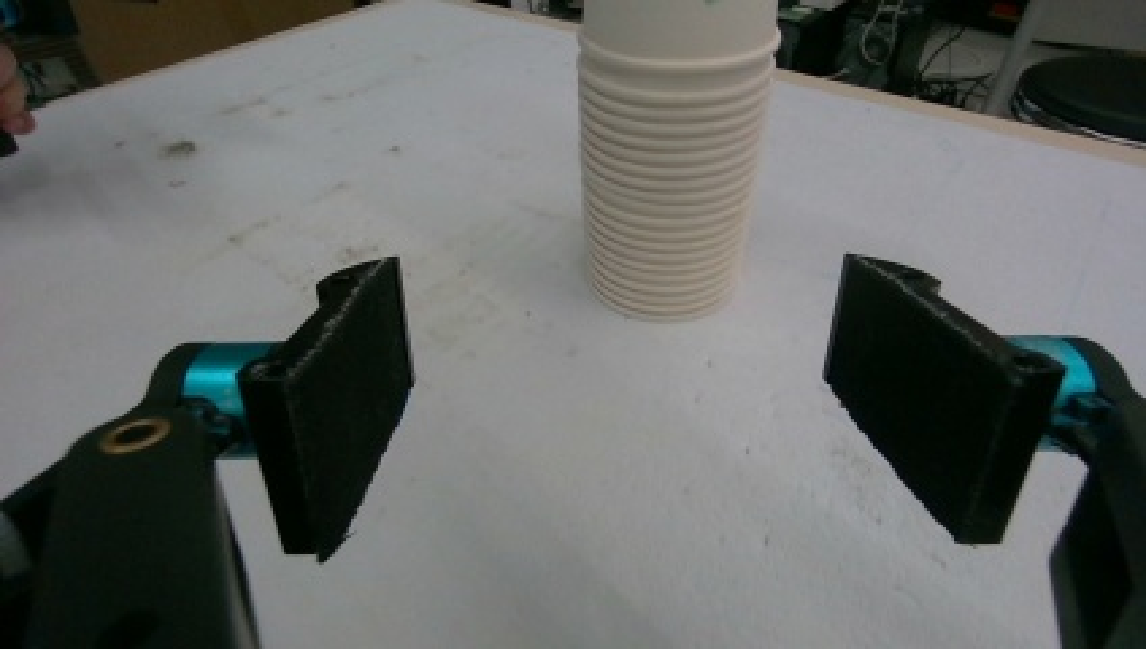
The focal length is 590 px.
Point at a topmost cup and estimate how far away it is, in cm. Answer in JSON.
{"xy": [650, 31], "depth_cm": 18.2}
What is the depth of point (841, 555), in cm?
17.9
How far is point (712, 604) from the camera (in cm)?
17.1
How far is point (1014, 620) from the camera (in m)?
0.164
